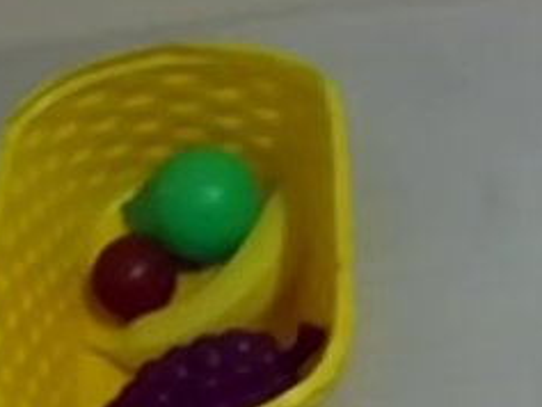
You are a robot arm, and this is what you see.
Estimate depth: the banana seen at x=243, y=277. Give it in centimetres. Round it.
49

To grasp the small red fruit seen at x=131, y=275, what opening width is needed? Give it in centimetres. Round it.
5

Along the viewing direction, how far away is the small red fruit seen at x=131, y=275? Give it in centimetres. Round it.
50

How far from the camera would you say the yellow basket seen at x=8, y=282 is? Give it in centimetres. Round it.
47

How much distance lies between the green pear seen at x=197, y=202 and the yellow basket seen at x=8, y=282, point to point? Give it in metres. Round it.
0.12

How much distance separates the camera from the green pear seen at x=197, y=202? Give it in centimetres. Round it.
50

